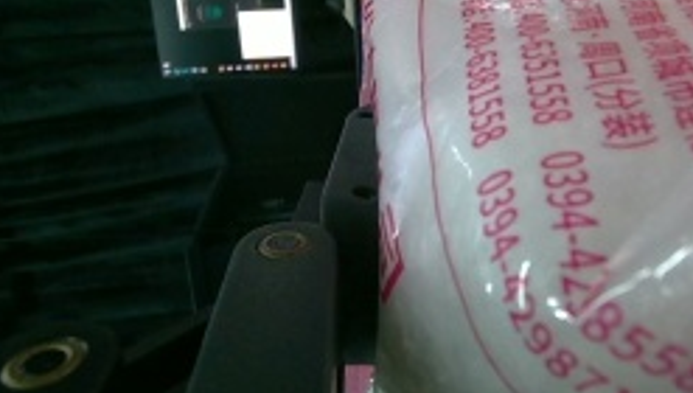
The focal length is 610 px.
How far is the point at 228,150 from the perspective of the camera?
7.713 feet

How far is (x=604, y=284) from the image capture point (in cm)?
6.1

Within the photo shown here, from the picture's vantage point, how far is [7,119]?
8.571 feet

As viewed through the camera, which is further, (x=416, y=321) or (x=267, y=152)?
(x=267, y=152)

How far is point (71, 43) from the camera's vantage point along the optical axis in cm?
249.5

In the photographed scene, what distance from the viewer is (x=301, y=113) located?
2.246 m

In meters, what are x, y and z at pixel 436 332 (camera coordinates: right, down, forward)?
(0.011, 0.017, 0.075)

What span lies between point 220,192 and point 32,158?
89.2 cm

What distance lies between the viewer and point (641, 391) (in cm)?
5.9

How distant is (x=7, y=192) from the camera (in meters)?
2.723

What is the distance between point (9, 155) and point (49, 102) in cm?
28.3

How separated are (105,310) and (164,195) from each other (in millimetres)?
613

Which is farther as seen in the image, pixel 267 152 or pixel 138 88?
pixel 138 88

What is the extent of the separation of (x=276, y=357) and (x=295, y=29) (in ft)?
6.610

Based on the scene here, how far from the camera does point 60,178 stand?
2694mm

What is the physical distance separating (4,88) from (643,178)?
287.5 centimetres

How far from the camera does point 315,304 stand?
2.85 inches

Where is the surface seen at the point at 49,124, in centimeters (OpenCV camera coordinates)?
(-117.0, -29.3, 261.6)

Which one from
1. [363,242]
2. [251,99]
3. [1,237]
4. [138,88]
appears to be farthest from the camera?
[1,237]

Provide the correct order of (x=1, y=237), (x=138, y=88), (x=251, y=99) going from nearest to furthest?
(x=251, y=99), (x=138, y=88), (x=1, y=237)

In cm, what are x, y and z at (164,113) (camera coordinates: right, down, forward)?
(-72.2, -33.9, 257.6)

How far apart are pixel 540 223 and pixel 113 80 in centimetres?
268.2

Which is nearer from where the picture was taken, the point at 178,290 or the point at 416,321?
the point at 416,321
